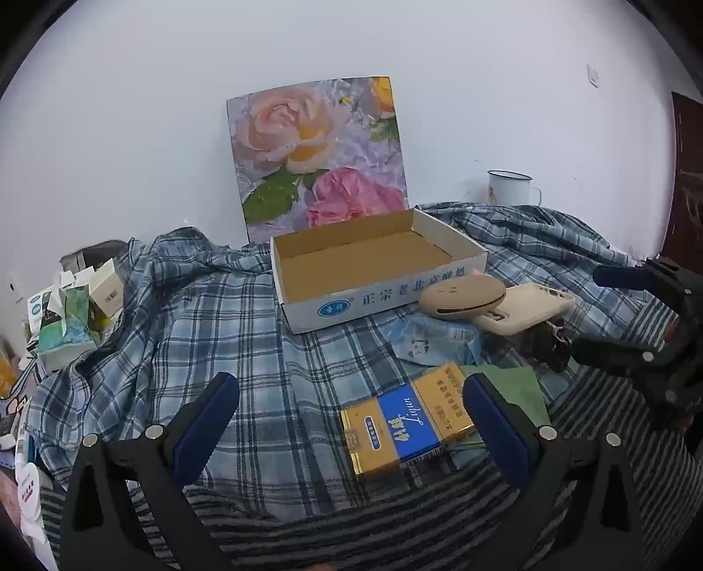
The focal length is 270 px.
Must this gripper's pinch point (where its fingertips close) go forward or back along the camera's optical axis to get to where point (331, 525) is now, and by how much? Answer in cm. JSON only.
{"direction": "back", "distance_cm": 3.1}

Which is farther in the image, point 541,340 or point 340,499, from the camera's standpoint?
point 541,340

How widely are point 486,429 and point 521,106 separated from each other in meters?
0.800

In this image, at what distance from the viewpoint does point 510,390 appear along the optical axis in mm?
167

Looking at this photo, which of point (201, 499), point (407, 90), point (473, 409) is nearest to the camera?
point (473, 409)

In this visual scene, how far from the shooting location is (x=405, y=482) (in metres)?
0.135

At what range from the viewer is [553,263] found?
0.324 m

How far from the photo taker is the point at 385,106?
0.396m

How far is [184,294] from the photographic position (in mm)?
327

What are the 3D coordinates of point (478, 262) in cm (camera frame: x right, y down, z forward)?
(14.7, -3.9, 28.7)

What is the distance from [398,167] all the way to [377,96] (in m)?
0.142

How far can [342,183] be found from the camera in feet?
1.442

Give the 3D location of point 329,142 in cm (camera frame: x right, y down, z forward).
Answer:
(-3.8, -26.3, 40.9)

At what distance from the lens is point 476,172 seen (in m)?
0.559

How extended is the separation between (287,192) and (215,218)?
15.4 centimetres

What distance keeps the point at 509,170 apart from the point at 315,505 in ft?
2.565

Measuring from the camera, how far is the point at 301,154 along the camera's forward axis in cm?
40.9

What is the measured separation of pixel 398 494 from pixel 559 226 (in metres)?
0.531

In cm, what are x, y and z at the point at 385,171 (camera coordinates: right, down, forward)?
(5.9, -22.2, 44.3)

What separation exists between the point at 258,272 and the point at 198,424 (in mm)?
336

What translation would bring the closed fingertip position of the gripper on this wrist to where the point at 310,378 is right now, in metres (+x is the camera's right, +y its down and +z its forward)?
(-0.034, 0.033, 0.083)

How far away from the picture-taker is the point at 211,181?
1.380 feet

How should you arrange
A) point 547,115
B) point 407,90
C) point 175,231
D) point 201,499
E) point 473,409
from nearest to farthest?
point 473,409 < point 201,499 < point 175,231 < point 407,90 < point 547,115

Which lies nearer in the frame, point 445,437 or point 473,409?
point 473,409

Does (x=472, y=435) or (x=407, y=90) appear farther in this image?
(x=407, y=90)

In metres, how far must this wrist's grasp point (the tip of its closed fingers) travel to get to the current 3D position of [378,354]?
0.107

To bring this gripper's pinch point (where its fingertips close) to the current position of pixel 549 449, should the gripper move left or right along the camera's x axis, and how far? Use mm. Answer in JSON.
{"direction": "right", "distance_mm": 56}
